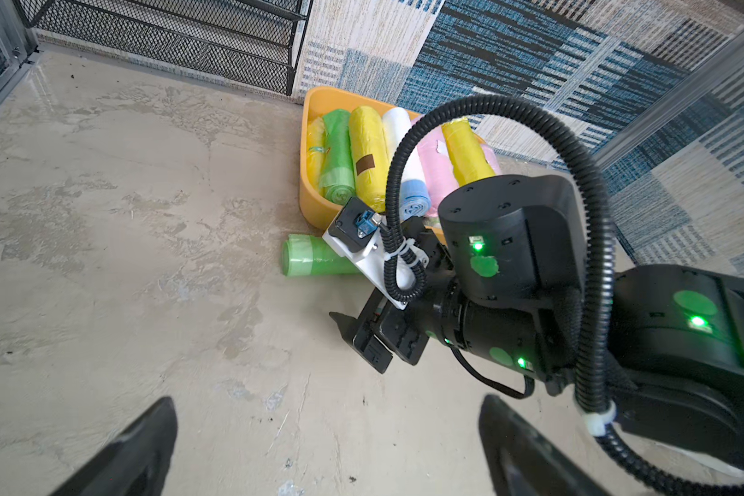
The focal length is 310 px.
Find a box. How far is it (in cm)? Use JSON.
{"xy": [311, 198], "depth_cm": 38.2}
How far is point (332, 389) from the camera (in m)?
0.327
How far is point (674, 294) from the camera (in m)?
0.144
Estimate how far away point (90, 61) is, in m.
0.460
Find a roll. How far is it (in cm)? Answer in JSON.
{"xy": [314, 261], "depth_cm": 36.8}
